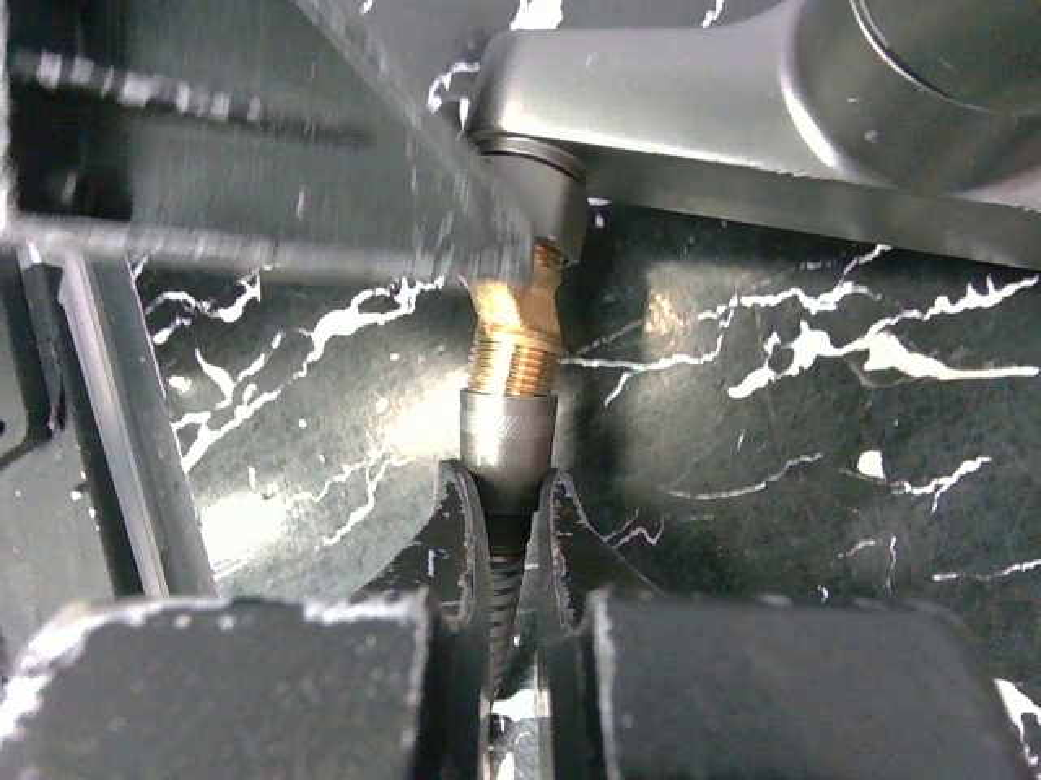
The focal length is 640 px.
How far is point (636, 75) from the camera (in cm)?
12.4
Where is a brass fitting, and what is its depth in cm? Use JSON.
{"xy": [518, 345], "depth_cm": 13.1}
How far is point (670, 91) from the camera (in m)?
0.121
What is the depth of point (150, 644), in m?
0.033
